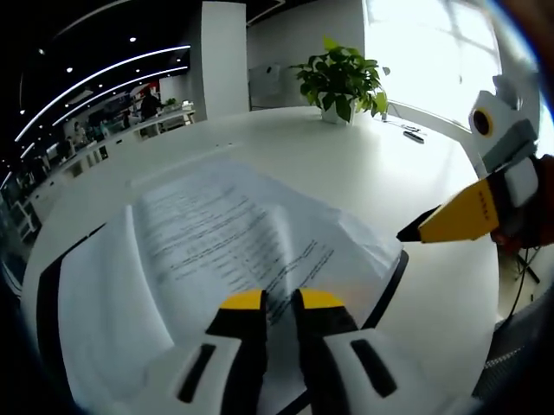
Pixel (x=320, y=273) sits 13 centimetres from the camera.
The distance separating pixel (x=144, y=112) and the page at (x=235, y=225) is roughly 468 centimetres.
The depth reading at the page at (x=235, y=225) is 18 centimetres.
